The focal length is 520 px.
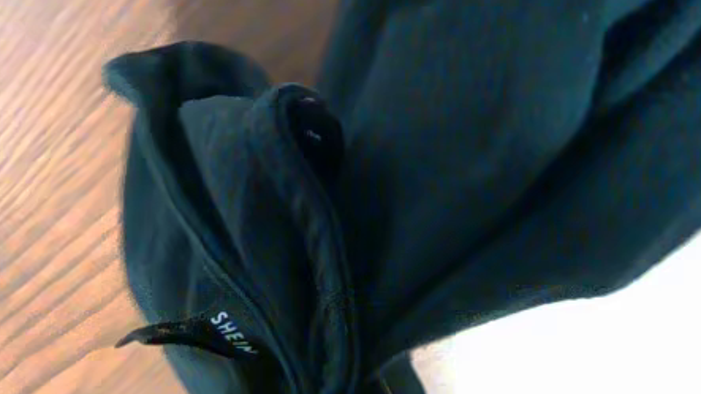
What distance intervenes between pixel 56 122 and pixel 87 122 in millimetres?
18

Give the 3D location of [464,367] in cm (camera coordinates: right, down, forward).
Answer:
(4.2, 6.4, 19.7)

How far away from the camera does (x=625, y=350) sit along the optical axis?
0.183m

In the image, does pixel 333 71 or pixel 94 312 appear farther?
pixel 94 312

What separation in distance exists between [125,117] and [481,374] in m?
0.179

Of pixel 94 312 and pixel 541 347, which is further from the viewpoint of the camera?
pixel 94 312

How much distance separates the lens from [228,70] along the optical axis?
191 mm

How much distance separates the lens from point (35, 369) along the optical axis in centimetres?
25.6

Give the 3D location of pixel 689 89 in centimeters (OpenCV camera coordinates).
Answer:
(9.7, -3.1, 15.5)

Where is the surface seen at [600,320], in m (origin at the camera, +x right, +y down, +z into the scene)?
(0.085, 0.042, 0.182)

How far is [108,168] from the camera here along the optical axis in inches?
8.83

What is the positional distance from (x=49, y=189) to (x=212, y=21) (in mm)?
116

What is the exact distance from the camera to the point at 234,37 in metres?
0.199

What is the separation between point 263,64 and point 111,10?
2.94 inches

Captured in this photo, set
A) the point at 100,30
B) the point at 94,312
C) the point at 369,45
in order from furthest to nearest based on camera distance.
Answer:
the point at 94,312 → the point at 100,30 → the point at 369,45

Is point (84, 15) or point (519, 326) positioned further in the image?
point (84, 15)

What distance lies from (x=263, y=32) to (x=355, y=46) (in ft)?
0.135

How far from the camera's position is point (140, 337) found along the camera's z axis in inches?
9.20

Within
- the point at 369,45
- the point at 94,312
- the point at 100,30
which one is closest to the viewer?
the point at 369,45

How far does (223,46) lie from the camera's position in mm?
200

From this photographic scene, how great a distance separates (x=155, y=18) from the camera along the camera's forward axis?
0.676ft

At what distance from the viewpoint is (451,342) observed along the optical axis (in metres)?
0.196

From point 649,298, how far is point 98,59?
232 mm
